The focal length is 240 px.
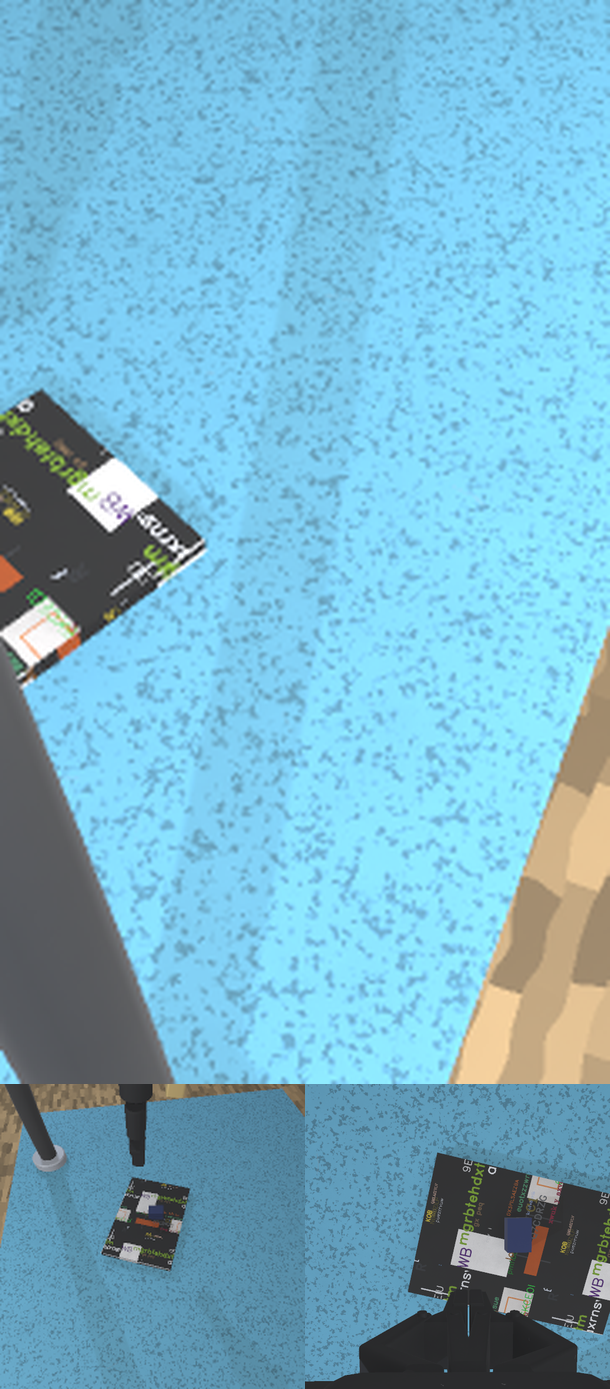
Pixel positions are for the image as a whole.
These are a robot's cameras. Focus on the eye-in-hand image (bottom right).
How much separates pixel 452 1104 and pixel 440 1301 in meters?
0.223

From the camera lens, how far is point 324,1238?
0.286m

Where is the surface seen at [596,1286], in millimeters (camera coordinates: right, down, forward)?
(157, 57, 264)

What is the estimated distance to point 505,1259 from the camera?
0.872 feet

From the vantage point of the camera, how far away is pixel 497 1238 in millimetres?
264

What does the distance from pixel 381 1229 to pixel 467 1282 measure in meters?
0.115

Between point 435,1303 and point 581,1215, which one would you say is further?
point 435,1303

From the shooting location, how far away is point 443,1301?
11.30 inches

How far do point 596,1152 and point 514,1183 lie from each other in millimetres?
100

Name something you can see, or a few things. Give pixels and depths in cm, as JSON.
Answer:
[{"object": "block", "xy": [518, 1235], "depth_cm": 24.1}, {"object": "book", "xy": [561, 1243], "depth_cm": 26.1}]

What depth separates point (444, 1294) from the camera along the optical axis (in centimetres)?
27.3

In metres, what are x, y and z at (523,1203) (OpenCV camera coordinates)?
(0.072, -0.035, 0.259)

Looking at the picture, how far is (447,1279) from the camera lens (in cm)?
27.1

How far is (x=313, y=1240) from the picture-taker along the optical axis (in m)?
0.286

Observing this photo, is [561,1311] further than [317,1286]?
No

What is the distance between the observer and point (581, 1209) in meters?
0.256

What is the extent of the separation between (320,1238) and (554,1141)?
11.33 inches
